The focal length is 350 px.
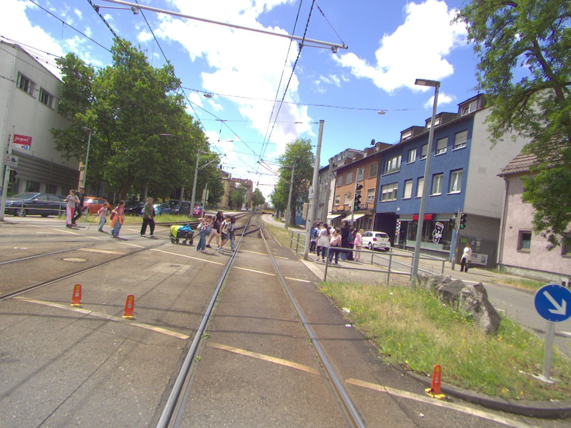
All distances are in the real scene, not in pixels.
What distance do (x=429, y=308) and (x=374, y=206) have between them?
33145mm

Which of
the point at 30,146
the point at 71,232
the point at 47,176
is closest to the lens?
the point at 71,232

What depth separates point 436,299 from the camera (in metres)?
6.68

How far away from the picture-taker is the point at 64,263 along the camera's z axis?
7948mm

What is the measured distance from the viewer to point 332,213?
53146 millimetres

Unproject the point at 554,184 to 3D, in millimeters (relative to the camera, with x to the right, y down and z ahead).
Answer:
(9534, -993, 12269)

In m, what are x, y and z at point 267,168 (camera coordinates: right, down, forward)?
(-1.88, -4.60, 37.71)

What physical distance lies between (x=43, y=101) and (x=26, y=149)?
7441 mm

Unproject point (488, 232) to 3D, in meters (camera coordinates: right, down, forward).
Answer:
(14.69, 1.27, 25.02)

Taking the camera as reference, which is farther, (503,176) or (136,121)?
(136,121)

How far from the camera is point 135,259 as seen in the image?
376 inches

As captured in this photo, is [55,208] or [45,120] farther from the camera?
[45,120]

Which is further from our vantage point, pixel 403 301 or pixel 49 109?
pixel 49 109

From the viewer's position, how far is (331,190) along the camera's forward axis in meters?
56.0

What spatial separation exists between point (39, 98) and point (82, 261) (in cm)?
3453

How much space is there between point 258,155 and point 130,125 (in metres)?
16.4

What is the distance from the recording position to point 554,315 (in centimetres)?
383

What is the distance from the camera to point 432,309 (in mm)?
6286

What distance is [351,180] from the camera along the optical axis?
47157mm

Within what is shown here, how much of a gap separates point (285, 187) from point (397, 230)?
3455 cm

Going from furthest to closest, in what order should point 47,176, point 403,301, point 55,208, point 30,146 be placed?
point 47,176 > point 30,146 > point 55,208 > point 403,301

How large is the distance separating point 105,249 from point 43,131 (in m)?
32.8

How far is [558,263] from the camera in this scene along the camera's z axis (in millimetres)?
16790
